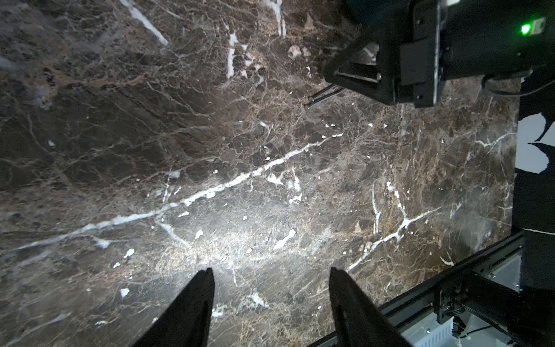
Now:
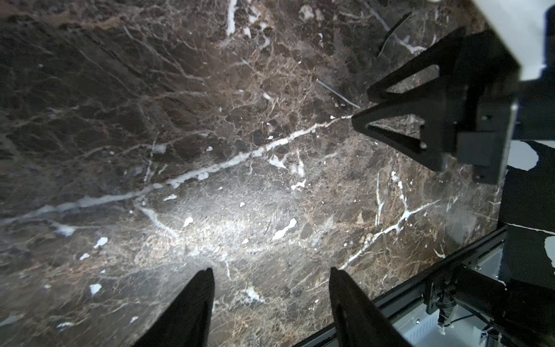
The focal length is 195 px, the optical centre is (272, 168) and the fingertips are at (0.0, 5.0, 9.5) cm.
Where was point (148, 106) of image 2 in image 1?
[165, 141]
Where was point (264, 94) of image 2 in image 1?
[261, 122]
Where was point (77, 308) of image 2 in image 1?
[110, 309]
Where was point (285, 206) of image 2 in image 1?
[284, 218]
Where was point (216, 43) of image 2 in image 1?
[219, 85]
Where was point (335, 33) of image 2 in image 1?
[321, 64]
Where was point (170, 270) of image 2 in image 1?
[185, 277]
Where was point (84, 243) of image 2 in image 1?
[117, 254]
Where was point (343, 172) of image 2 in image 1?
[338, 185]
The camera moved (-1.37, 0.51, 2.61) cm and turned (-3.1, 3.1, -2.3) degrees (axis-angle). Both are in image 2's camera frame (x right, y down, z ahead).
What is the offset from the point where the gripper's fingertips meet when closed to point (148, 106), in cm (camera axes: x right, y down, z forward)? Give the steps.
In image 1: (165, 141)
Lens distortion: small, but non-square pixels can throw off triangulation
Depth ~ 13.4 cm
Right of the camera ~ -8.5 cm
Down from the camera ~ -4.0 cm
From the fingertips = (right, down, depth) - fingertips = (-8.5, -4.0, 13.4) - (0.0, 5.0, 9.5) = (-8.5, -9.0, 3.9) cm
Is that point where the fingertips would close? no
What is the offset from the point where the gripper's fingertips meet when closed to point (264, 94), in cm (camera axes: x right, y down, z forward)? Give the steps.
In image 1: (261, 122)
Lens distortion: small, but non-square pixels can throw off triangulation
Depth ~ 17.1 cm
Right of the camera ~ -0.7 cm
Down from the camera ~ -6.1 cm
From the fingertips = (right, down, depth) - fingertips = (-0.7, -6.1, 17.1) - (0.0, 5.0, 9.5) = (-0.7, -11.1, 7.6) cm
Is that point where the fingertips would close? no
